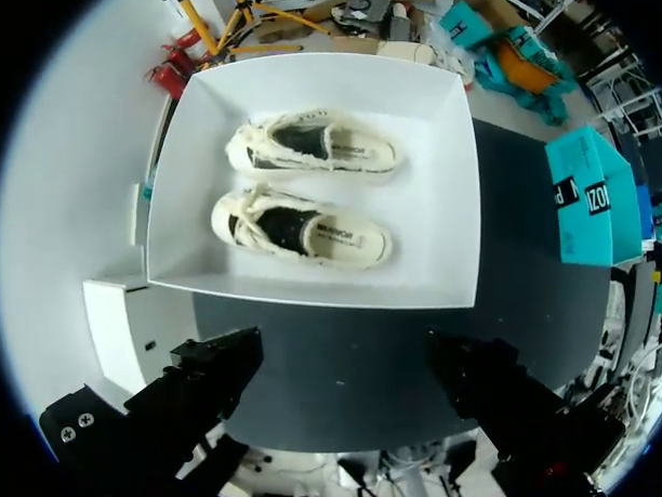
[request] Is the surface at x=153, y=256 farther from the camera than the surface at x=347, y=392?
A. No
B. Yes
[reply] A. No
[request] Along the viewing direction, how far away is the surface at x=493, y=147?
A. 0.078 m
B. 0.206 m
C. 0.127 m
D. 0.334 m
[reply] D. 0.334 m
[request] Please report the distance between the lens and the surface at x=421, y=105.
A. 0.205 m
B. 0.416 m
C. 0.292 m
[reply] C. 0.292 m
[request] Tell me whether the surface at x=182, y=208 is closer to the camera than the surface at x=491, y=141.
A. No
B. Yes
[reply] B. Yes
